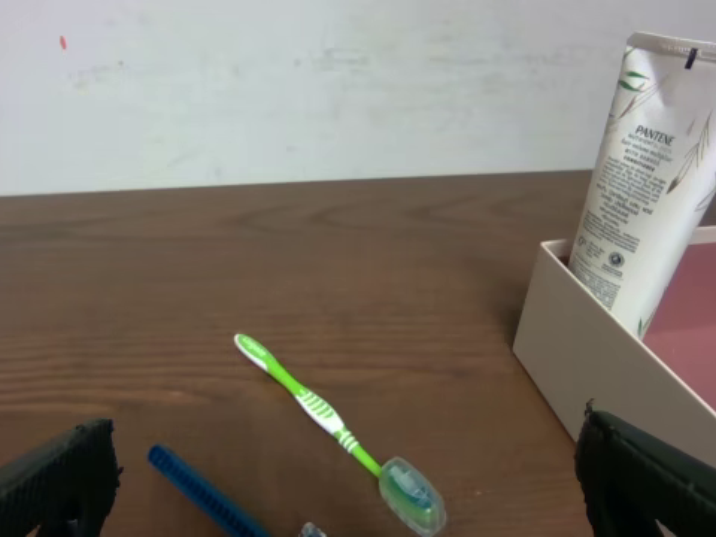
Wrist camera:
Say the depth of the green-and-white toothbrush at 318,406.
29.4 cm

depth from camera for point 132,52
49.5 cm

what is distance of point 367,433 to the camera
29.3 cm

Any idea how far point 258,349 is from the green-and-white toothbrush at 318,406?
6.9 cm

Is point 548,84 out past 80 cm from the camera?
No

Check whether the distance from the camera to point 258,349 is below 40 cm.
Yes

